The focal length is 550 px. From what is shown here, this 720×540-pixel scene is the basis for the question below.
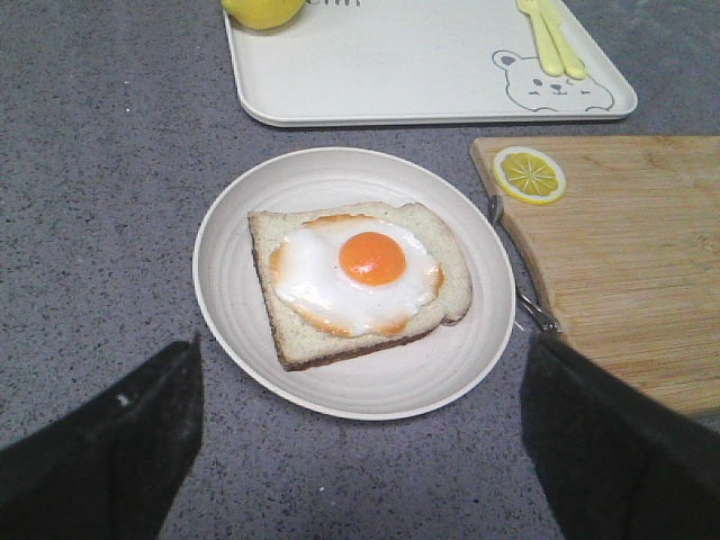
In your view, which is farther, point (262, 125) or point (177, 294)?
point (262, 125)

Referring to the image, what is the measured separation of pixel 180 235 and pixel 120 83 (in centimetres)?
15.6

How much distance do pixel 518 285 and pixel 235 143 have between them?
230 mm

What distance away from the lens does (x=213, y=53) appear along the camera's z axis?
0.474 metres

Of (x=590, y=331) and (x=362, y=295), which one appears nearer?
(x=362, y=295)

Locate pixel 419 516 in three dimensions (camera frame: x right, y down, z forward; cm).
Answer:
(2.9, 13.8, 28.1)

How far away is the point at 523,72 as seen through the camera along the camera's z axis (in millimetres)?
541

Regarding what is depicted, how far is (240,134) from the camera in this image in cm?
42.2

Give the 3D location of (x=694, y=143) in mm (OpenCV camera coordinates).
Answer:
(299, -91, 499)

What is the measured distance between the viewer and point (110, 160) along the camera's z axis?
383mm

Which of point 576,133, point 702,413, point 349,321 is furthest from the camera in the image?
point 576,133

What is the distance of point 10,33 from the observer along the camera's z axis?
1.455 ft

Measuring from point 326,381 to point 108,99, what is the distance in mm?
275

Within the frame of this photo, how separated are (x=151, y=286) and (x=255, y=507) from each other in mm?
141

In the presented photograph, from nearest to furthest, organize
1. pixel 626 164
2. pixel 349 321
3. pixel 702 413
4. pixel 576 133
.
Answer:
1. pixel 349 321
2. pixel 702 413
3. pixel 626 164
4. pixel 576 133

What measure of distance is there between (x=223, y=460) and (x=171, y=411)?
0.210m

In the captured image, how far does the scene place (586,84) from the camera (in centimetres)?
54.9

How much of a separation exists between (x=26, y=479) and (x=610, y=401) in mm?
77

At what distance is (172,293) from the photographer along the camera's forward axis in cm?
33.1

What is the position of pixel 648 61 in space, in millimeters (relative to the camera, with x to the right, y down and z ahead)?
(310, -198, 599)

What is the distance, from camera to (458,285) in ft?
1.154

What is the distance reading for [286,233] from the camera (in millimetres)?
346

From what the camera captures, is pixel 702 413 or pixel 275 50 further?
pixel 275 50
